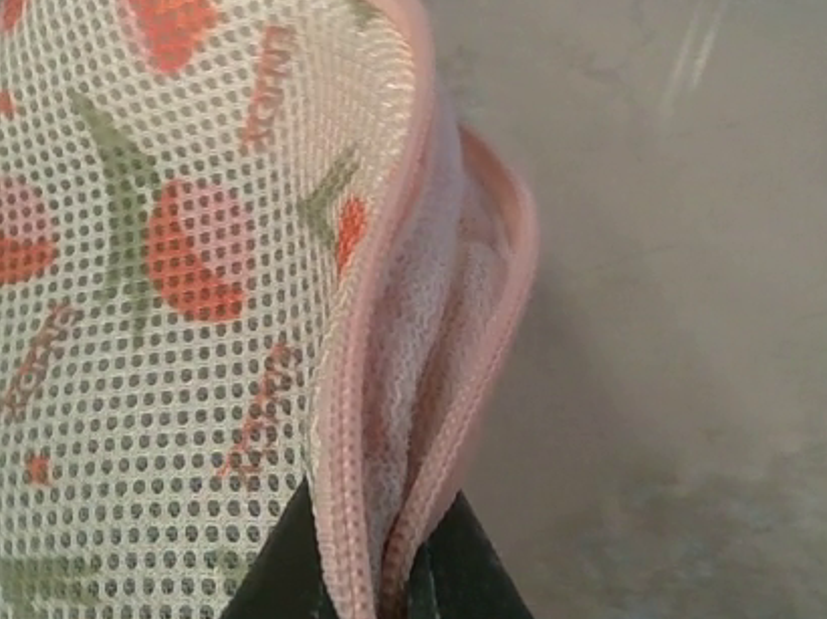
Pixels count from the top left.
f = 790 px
Q: Would the gripper have to move left or right to meet the bag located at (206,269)? Answer in JSON.
A: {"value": "left"}
Q: The bag: how far above or below the gripper axis, as the wrist camera sees it? I need it in cm. Answer in JSON. Positive means down.
A: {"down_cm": -1.2}
